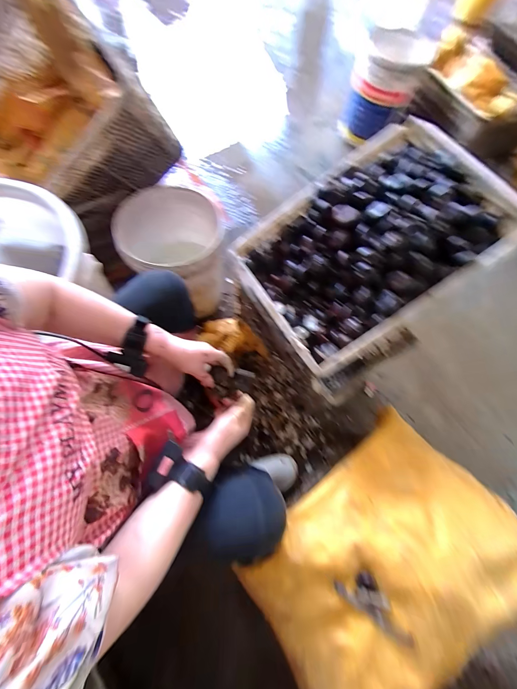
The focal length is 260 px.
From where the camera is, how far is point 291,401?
0.892 m

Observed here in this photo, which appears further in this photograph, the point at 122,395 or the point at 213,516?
the point at 122,395

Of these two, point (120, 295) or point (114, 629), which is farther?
point (120, 295)

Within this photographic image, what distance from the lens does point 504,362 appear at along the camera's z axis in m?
1.266

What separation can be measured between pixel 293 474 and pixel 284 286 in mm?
594

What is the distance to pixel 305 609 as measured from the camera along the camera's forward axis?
1.583 feet

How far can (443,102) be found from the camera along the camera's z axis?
123.7 centimetres

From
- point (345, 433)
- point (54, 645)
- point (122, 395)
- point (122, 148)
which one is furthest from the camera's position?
point (345, 433)

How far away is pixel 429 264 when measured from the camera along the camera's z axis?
48.9 centimetres

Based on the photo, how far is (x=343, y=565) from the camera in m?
0.500

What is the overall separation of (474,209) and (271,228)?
0.402 metres

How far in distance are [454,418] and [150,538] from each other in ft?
3.635

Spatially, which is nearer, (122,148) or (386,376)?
(122,148)

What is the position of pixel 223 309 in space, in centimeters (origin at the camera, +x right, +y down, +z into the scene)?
(-14.8, -14.6, 106.9)

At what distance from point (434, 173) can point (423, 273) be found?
222 millimetres

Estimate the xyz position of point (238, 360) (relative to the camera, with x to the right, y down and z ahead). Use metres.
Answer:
(-0.074, 0.061, 0.935)

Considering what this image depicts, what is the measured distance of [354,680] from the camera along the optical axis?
453 mm

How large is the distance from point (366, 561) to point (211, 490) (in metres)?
0.360

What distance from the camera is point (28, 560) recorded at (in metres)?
0.195

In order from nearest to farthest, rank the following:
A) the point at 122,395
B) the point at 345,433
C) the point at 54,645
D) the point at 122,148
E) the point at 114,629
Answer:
the point at 54,645
the point at 114,629
the point at 122,395
the point at 122,148
the point at 345,433

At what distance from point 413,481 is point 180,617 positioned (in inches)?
28.27

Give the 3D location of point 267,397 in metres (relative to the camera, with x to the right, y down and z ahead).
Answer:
(0.030, 0.179, 0.858)

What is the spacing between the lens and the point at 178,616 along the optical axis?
0.685 meters
